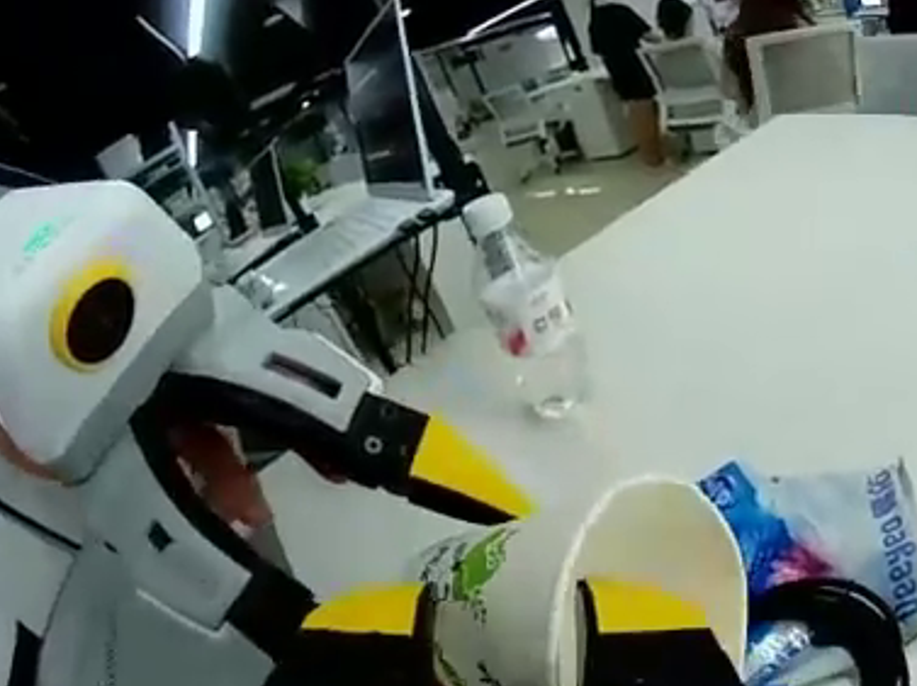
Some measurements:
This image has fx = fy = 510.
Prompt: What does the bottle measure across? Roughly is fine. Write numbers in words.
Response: fifty-five millimetres

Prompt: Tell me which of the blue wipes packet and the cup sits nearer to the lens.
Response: the cup

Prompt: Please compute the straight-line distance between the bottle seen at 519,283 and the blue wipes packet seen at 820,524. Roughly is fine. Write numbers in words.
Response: two hundred forty-three millimetres

